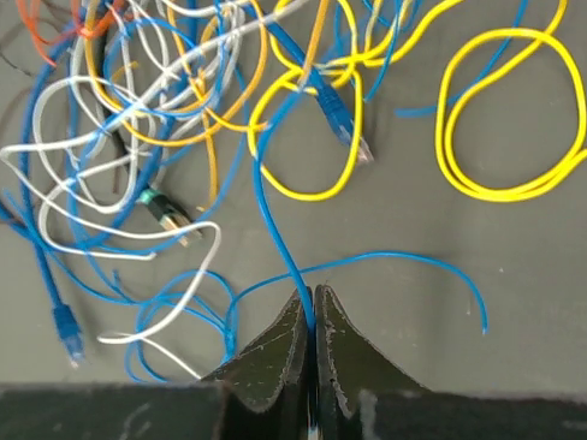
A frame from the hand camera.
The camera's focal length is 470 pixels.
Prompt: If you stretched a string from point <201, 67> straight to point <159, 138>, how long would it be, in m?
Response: 0.048

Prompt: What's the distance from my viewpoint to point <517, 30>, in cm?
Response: 21.0

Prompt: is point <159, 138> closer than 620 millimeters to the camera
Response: yep

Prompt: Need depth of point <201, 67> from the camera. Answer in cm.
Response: 28.2

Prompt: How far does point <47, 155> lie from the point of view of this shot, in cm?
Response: 34.7

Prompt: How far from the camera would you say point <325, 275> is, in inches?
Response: 9.8

